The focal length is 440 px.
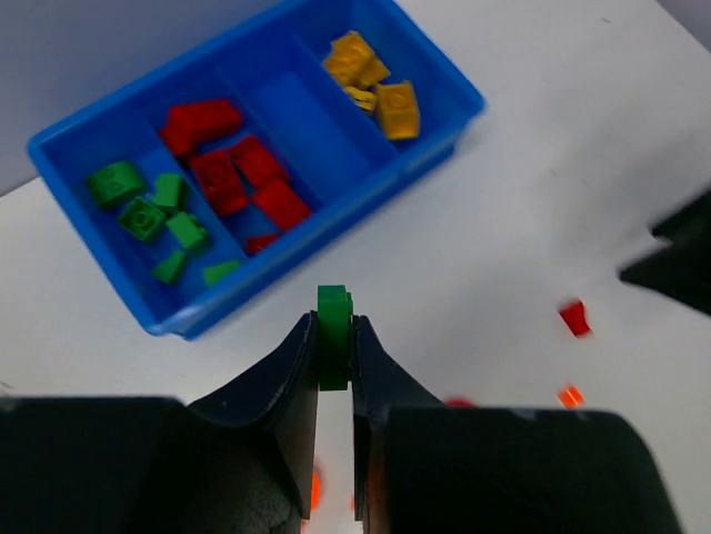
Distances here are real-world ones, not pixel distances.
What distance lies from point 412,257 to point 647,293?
0.819 ft

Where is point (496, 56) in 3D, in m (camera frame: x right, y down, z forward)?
(0.168, -0.252, 0.510)

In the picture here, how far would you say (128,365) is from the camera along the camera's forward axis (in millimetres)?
389

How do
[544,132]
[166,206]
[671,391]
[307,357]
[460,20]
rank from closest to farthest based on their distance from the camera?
[307,357]
[166,206]
[671,391]
[544,132]
[460,20]

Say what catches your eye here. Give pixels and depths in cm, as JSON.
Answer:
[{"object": "green lego", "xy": [333, 323], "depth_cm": 14.4}]

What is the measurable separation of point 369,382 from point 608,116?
0.55 meters

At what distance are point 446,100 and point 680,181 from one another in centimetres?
29.4

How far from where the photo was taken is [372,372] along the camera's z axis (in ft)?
0.30

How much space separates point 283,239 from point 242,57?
19.9cm

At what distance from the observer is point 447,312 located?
426 millimetres

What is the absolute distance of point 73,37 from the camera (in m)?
0.34

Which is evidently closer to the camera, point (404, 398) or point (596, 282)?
point (404, 398)

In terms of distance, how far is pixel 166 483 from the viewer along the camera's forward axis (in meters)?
0.04

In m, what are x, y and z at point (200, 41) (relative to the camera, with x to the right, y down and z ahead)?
(-0.150, -0.223, 0.421)

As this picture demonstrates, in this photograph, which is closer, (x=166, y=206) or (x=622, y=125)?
(x=166, y=206)

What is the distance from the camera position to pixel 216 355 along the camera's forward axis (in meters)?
0.40

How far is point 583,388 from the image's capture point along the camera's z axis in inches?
16.43

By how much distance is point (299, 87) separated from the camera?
47.1 centimetres
